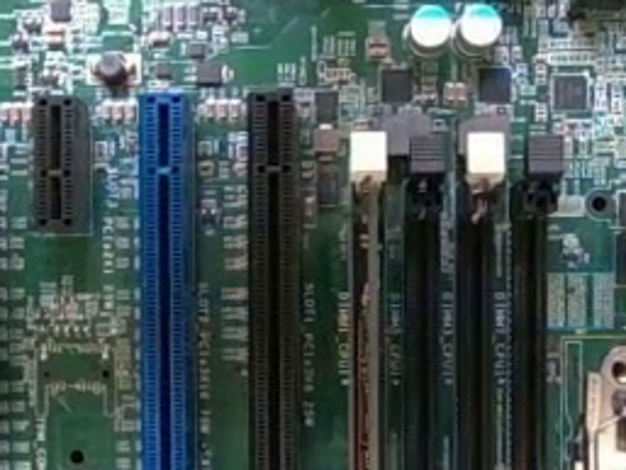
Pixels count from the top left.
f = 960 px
Depth reading at the ram at (364, 368)?
0.184m
Compute the depth of point (76, 47) in camera coordinates.
0.194m
How far apart are point (203, 215) and the ram at (364, 368) in real space, point to point?
0.044m
Tell me the distance from the viewpoint to point (203, 215).
0.190m
